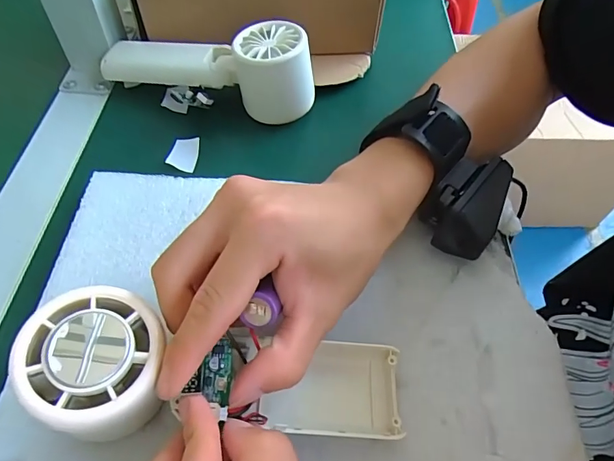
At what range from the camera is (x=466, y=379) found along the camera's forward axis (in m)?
0.223

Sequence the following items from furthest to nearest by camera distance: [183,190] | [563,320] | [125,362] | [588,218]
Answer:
1. [588,218]
2. [563,320]
3. [183,190]
4. [125,362]

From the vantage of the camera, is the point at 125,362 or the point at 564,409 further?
the point at 564,409

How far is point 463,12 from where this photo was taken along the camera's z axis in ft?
4.245

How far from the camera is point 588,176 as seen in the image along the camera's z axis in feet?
3.965

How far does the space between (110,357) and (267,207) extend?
87 mm

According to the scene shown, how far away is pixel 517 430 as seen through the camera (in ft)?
0.690

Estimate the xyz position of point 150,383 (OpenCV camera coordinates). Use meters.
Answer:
(-0.062, 0.061, 0.172)

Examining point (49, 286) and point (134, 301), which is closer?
point (134, 301)

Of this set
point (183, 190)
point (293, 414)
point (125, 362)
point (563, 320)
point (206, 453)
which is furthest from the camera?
point (563, 320)

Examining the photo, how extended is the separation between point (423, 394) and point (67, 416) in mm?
159

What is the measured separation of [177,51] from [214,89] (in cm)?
4.6

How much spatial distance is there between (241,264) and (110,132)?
0.236m

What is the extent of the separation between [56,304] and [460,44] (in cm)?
136.0

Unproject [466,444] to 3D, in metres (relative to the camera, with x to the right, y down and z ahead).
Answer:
(0.076, 0.102, 0.207)

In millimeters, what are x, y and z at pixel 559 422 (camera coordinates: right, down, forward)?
(123, 93, 211)

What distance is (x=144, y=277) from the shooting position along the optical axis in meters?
0.252

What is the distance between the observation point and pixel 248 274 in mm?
169

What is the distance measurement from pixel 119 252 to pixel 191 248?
0.104 m

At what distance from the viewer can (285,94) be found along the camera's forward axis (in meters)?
0.315

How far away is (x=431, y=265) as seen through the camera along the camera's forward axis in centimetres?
26.6

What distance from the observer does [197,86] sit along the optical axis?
332 millimetres

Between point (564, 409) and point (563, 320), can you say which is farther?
point (563, 320)
